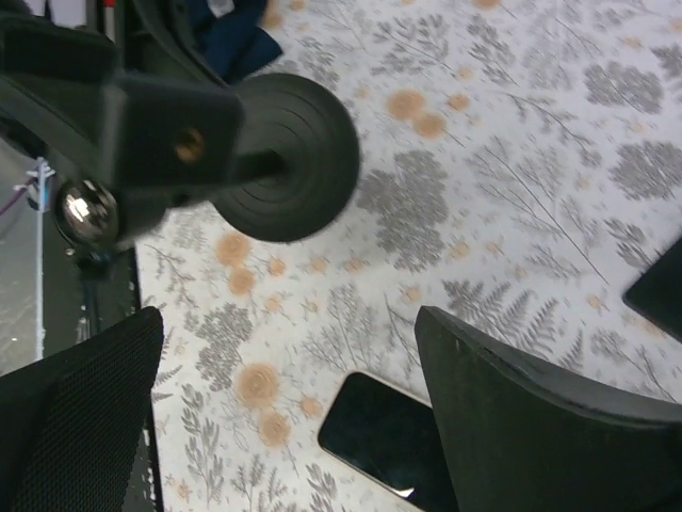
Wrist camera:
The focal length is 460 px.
[request] Are my fingertips within 0.1 m of the phone seen at <377, 434>? Return a boolean.
[reply] false
